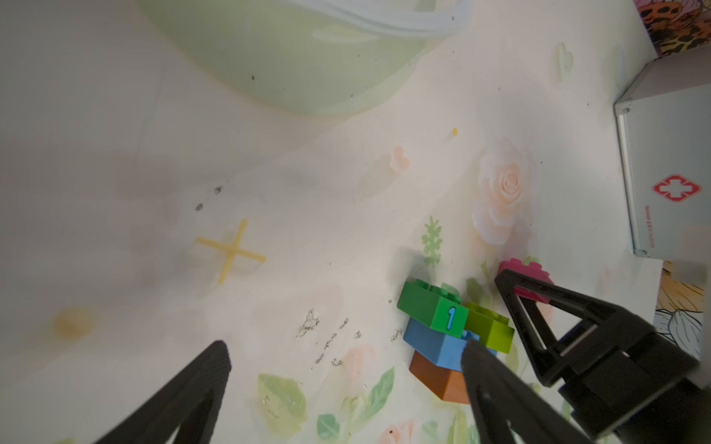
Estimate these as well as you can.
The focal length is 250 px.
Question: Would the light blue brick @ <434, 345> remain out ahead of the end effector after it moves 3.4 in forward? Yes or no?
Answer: no

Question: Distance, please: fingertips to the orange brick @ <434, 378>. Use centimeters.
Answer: about 11.3 cm

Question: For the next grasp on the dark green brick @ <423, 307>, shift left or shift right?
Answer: right

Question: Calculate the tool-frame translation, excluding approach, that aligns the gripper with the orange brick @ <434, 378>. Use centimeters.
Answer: right 6.0 cm, down 8.5 cm

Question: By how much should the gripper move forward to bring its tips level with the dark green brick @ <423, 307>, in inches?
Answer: about 2.3 in

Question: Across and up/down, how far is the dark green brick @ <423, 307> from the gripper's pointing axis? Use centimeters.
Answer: right 4.9 cm, down 3.7 cm

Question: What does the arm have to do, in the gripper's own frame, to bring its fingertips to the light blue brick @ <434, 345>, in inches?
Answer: right 2.3 in, down 2.3 in, forward 1.9 in

